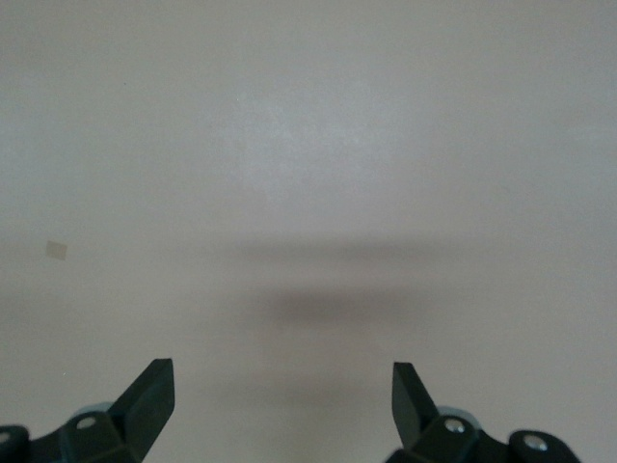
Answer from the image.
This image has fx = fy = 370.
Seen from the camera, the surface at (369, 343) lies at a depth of 55.6 cm.
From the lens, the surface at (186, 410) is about 57.5 cm away.
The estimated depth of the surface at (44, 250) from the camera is 54.2 cm.
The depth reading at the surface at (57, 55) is 50.5 cm.
